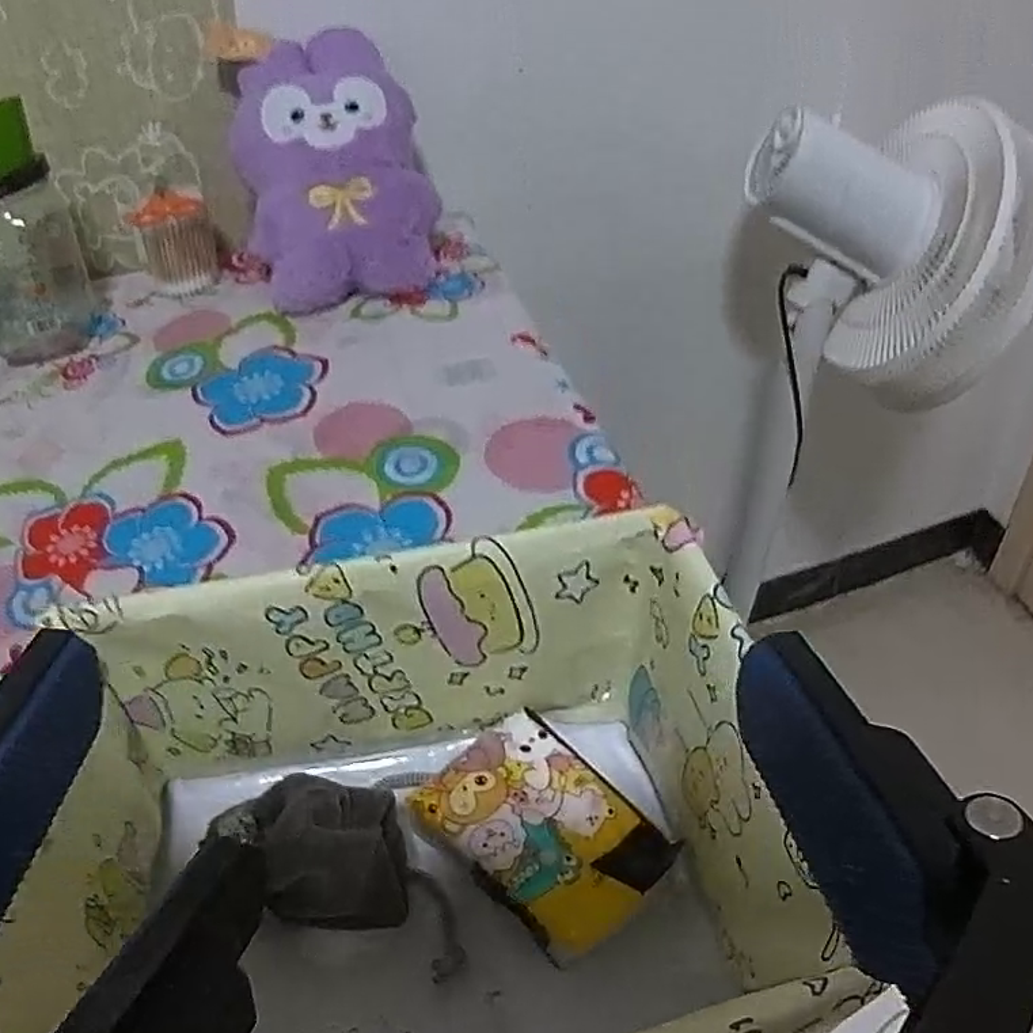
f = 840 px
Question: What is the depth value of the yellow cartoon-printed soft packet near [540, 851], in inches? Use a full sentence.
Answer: The camera sees the yellow cartoon-printed soft packet near [540, 851] at a depth of 8.4 inches.

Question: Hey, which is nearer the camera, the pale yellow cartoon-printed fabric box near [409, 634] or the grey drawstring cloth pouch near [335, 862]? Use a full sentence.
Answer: When the pale yellow cartoon-printed fabric box near [409, 634] and the grey drawstring cloth pouch near [335, 862] are compared by distance to the camera, the closer is the grey drawstring cloth pouch.

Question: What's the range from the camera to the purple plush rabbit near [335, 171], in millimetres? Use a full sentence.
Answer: Seen from the camera, the purple plush rabbit near [335, 171] lies at a depth of 560 millimetres.

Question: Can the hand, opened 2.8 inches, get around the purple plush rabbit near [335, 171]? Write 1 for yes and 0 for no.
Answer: 0

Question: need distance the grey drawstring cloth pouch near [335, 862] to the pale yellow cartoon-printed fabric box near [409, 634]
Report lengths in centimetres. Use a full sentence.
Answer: The distance separating the grey drawstring cloth pouch near [335, 862] and the pale yellow cartoon-printed fabric box near [409, 634] is roughly 7.2 centimetres.

